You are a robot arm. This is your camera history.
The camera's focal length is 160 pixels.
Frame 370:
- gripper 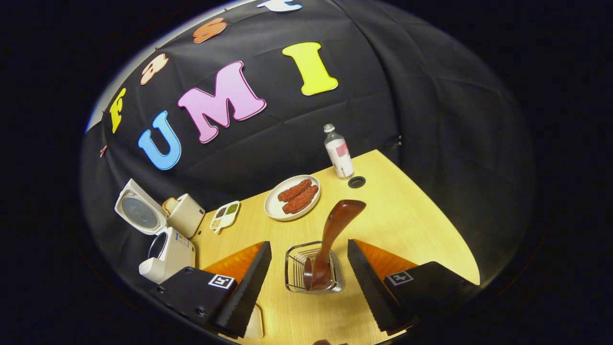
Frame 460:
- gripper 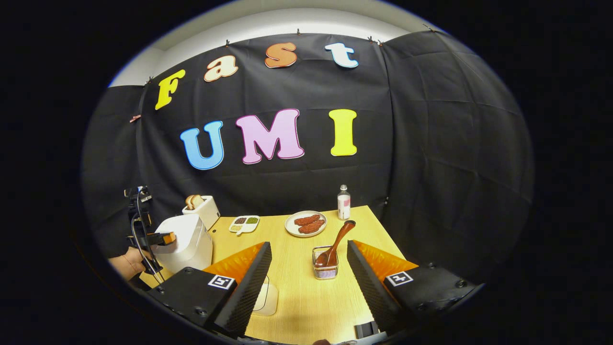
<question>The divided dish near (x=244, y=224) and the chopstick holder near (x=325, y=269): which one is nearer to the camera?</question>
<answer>the chopstick holder</answer>
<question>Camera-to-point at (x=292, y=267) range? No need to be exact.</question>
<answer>43 cm</answer>
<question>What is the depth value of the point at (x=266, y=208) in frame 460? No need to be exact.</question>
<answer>91 cm</answer>
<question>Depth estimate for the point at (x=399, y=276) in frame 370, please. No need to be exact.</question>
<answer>6 cm</answer>
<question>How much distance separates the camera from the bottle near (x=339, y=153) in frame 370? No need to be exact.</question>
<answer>40 cm</answer>
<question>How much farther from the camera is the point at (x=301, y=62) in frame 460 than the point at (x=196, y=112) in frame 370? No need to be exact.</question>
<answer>19 cm</answer>
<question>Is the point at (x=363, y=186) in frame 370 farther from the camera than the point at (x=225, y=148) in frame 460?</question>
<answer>no</answer>
